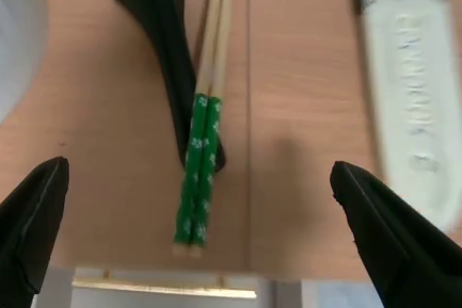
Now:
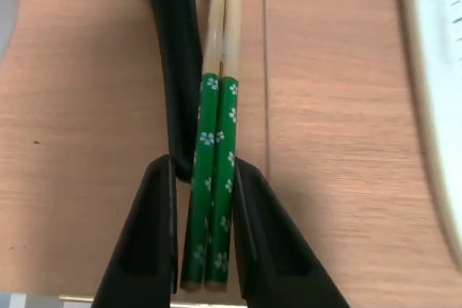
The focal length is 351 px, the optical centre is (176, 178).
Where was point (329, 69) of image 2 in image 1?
[300, 86]
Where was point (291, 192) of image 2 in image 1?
[267, 185]
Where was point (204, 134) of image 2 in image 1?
[195, 140]
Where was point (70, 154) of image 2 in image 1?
[89, 154]
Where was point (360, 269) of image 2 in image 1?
[321, 246]
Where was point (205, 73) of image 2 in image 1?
[197, 92]
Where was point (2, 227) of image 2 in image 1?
hidden
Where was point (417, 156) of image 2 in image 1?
[370, 157]
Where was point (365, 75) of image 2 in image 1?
[329, 90]
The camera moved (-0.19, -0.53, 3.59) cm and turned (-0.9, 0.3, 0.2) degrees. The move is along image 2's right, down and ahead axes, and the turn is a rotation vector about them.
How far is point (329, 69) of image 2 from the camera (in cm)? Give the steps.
In image 1: (300, 86)
Lens distortion: small
Corrected for the turn = (300, 86) rotated by (0.9, -0.3, -0.2) degrees = (298, 80)
Disparity in x = 298 - 329 = -31 px
Pixels from centre = 298 - 176 = 122 px
Depth = (focal length × move right - pixels from centre × move ahead) / disparity = (351 × (-0.19) - 122 × 3.59) / (-31) = (-66.69 - 437.98) / (-31) = -504.67 / (-31) = 16.3 cm
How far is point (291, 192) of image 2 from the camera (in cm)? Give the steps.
In image 1: (267, 185)
Lens distortion: small
Corrected for the turn = (267, 185) rotated by (0.9, -0.3, -0.2) degrees = (265, 179)
Disparity in x = 265 - 291 = -26 px
Pixels from centre = 265 - 176 = 89 px
Depth = (focal length × move right - pixels from centre × move ahead) / disparity = (351 × (-0.19) - 89 × 3.59) / (-26) = (-66.69 - 319.51) / (-26) = -386.2 / (-26) = 14.9 cm
